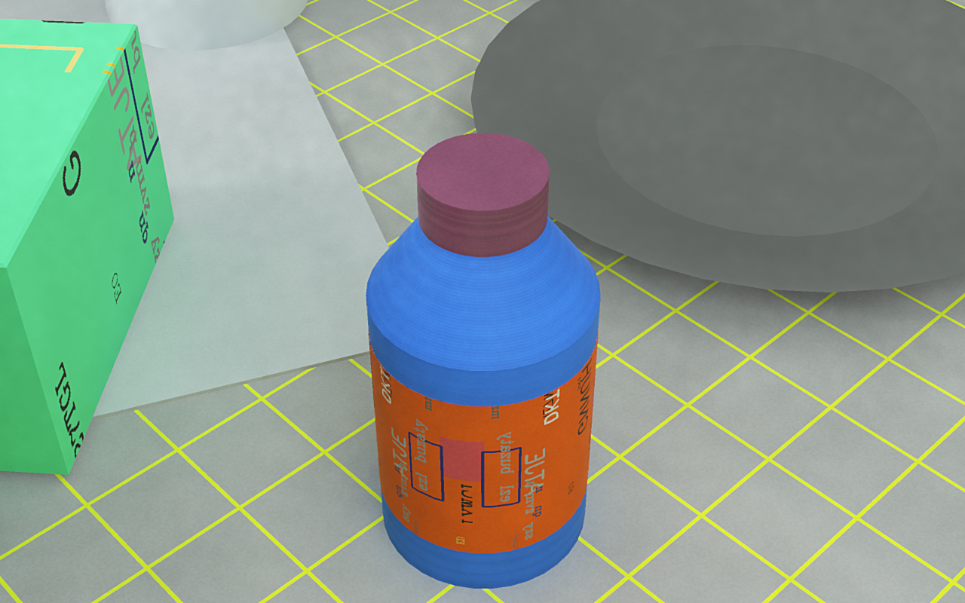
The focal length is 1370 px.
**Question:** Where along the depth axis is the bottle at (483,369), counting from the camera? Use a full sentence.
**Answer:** The range from the camera to the bottle at (483,369) is 12.2 inches.

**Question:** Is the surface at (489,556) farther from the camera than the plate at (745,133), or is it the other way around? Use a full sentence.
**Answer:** Measured from the camera, the farther of the surface at (489,556) and the plate at (745,133) is the plate at (745,133).

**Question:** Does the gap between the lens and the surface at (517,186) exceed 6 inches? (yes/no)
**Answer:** yes

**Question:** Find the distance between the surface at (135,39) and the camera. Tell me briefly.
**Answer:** The surface at (135,39) sits 16.9 inches from the camera.

